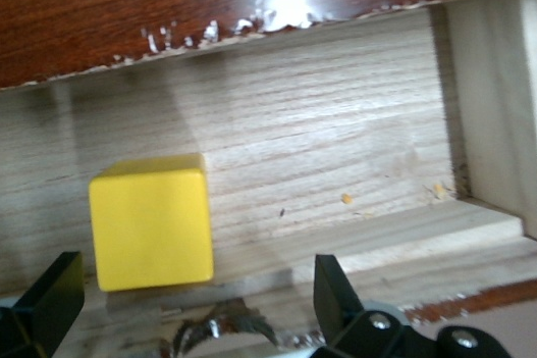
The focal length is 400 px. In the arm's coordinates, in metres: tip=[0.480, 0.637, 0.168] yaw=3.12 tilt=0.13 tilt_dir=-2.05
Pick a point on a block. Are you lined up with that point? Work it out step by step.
Block: pixel (151, 221)
Going straight down, the gripper lands at: (202, 260)
Error right in the picture ≈ -0.022 m
Error up in the picture ≈ 0.018 m
Picture right, in the arm's axes = (cos(yaw), sin(yaw)) = (cos(3.12), sin(3.12)) = (-1.000, 0.022)
Picture up, in the arm's axes = (-sin(yaw), cos(yaw)) = (-0.022, -1.000)
Move = error right * picture right + error up * picture up = -0.022 * (-1.000, 0.022) + 0.018 * (-0.022, -1.000) = (0.022, -0.018) m
New position = tip + move = (0.480, 0.637) + (0.022, -0.018) = (0.502, 0.619) m
Distance to move = sqrt(0.022^2 + (-0.018)^2) = 0.028 m
Lined up (within 0.02 m)? 0.028 >= 0.02, so no
